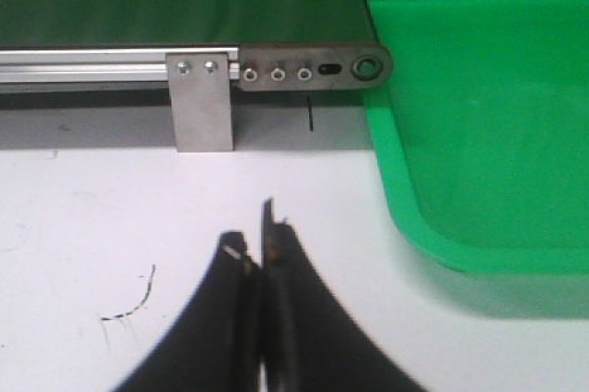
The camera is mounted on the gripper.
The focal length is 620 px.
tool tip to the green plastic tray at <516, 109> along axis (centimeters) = 26.9
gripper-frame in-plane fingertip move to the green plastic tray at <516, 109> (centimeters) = 16.3 to the right, 6.8 down
